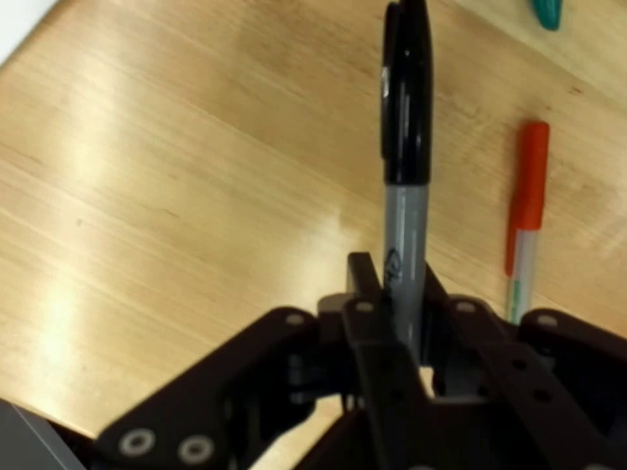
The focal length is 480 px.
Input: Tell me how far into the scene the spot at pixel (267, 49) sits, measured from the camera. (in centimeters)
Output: 18.3 centimeters
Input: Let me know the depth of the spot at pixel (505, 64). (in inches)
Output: 7.2 inches
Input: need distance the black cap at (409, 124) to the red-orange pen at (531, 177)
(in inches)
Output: 3.2 inches
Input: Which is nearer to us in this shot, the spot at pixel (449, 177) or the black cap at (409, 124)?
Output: The black cap at (409, 124)
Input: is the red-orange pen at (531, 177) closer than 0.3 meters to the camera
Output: Yes
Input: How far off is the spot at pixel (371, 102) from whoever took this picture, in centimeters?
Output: 18.8 centimeters
